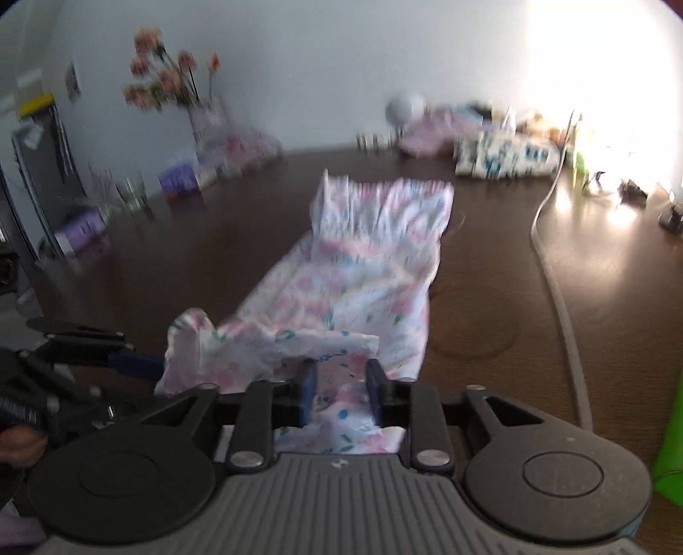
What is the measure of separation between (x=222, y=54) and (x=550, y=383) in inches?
44.41

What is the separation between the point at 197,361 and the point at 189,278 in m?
0.219

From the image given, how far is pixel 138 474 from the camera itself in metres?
0.043

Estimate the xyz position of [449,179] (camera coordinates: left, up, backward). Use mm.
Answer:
(-166, 185, -464)

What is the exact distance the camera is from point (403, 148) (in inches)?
24.79

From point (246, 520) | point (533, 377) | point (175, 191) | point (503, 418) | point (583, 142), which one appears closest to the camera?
point (246, 520)

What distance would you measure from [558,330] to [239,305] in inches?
10.83

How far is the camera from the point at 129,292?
14.46 inches

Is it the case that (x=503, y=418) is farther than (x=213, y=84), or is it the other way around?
(x=213, y=84)

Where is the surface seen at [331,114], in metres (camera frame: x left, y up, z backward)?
(0.037, 0.499, -0.776)

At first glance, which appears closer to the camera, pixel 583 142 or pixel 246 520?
pixel 246 520

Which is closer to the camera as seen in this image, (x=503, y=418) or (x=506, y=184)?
(x=503, y=418)

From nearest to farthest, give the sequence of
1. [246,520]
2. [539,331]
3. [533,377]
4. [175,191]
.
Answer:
[246,520] < [533,377] < [539,331] < [175,191]

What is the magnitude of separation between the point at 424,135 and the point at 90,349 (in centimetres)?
66.2

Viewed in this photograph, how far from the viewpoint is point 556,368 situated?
0.169 meters

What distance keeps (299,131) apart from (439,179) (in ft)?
1.852

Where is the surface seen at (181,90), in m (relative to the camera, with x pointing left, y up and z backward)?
(0.530, 0.662, -0.768)

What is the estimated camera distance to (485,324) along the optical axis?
217mm

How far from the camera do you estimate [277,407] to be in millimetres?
89

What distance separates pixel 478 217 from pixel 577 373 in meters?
0.236

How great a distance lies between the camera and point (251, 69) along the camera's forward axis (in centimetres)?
75.4

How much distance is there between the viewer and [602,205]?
0.332m

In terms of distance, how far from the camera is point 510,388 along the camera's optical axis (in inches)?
6.62
